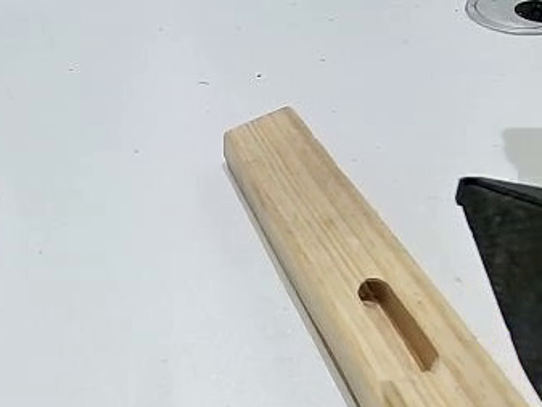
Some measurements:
[INFO] the surface at 123,327 depth: 186 millimetres
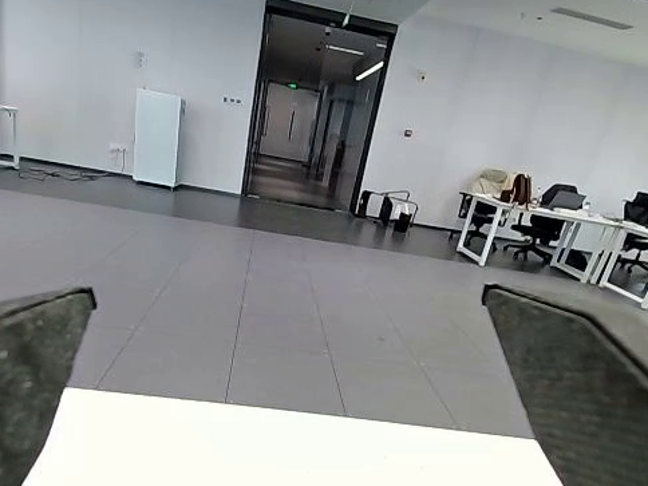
[INFO] the surface at 8,474 depth: 66 millimetres
